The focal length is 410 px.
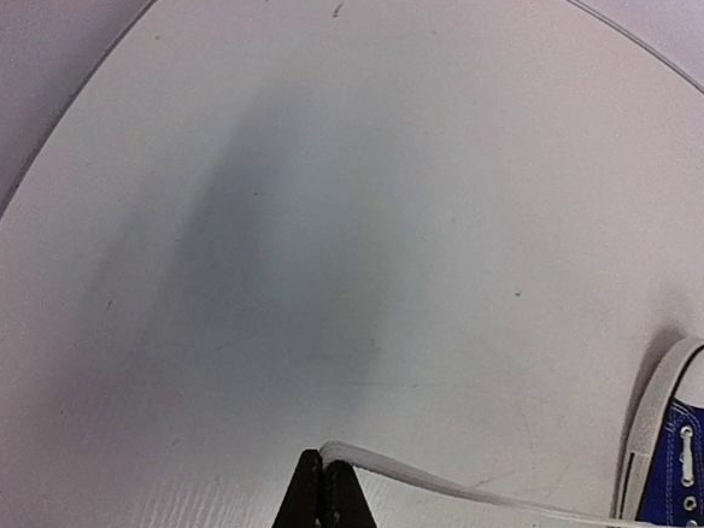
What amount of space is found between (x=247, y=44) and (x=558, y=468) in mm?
368

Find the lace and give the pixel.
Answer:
[496, 498]

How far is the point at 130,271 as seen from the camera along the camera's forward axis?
21.4 centimetres

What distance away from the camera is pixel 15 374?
183mm

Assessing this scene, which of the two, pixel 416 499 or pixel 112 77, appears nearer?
pixel 416 499

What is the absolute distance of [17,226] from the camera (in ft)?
0.680

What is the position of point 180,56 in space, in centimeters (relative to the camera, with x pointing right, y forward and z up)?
(-12.7, 26.1, 15.6)

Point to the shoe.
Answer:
[686, 461]

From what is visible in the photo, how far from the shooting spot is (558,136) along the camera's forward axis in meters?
0.292

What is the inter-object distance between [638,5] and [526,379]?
0.488m

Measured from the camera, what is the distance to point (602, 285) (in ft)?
0.854

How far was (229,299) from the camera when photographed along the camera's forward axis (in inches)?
8.63

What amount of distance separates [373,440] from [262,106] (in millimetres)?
219

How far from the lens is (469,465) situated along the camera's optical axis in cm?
21.3

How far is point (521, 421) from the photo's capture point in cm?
22.5

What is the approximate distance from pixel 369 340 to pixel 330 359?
2.4 centimetres

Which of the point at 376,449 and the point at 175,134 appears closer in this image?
the point at 376,449

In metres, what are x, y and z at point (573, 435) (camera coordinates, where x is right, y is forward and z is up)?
(0.145, 0.227, -0.112)

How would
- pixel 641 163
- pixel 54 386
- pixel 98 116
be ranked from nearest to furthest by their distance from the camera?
pixel 54 386
pixel 98 116
pixel 641 163
